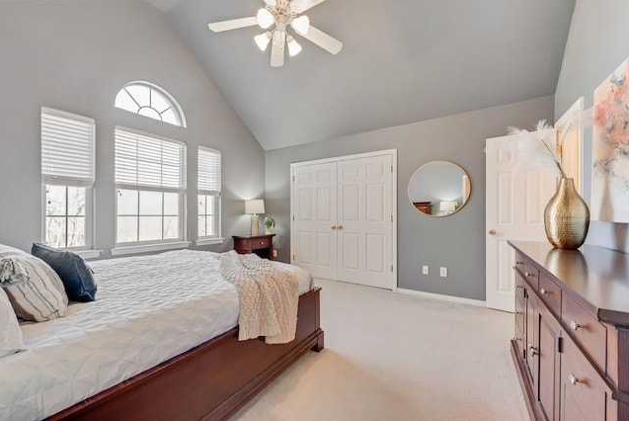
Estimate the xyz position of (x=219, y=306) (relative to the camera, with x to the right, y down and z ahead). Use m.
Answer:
(-0.52, 0.53, 1.51)

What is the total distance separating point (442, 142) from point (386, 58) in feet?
4.22

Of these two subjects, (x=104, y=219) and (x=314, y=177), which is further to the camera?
(x=314, y=177)

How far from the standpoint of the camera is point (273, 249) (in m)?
5.27

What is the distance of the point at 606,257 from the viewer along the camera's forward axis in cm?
140

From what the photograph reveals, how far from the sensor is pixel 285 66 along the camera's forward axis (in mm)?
3833

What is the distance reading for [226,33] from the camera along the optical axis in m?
3.70

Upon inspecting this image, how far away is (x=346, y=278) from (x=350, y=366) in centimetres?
246

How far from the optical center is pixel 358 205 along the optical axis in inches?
171

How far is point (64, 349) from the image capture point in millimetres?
972

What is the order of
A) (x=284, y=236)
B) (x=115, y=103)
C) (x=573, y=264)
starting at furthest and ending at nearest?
(x=284, y=236) → (x=115, y=103) → (x=573, y=264)

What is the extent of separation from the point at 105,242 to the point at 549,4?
16.8 ft

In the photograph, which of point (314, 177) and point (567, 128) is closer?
point (567, 128)

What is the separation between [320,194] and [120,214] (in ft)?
9.47

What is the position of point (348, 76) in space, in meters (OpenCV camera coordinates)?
(0.45, -1.78, 3.65)

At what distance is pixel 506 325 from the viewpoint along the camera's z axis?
9.06ft

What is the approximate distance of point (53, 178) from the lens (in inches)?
113

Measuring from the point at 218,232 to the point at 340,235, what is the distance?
6.76 ft

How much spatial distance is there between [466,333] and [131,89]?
15.8 feet

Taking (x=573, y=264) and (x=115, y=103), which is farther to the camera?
(x=115, y=103)

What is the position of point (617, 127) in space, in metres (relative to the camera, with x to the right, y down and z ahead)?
(1.64, -0.45, 1.49)

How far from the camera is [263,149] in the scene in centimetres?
544

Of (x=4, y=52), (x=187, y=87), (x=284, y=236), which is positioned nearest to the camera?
(x=4, y=52)
